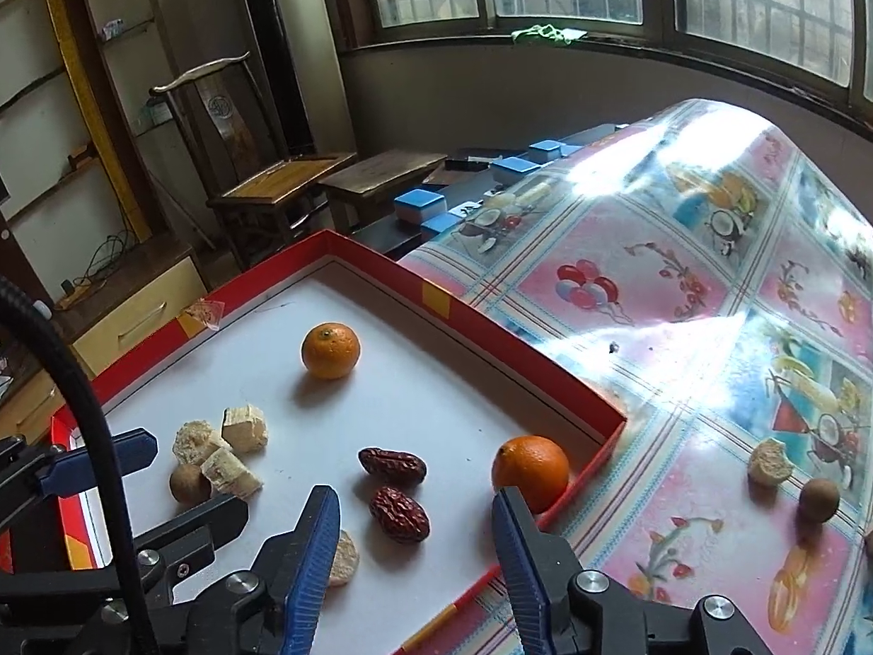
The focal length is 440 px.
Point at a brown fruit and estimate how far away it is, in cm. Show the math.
Location: (399, 513)
Opposite edges: (379, 488), (419, 541)
Apparent size = √((419 − 379)² + (541 − 488)²) = 66 px
Physical size ≈ 2.9 cm
Distance = focal length × physical size ÷ apparent size = 440 × 2.9 ÷ 66 = 19.3 cm
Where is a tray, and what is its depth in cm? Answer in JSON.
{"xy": [442, 383], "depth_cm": 24.5}
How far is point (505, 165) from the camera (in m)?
0.378
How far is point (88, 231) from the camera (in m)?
1.447
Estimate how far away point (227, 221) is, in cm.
143.6
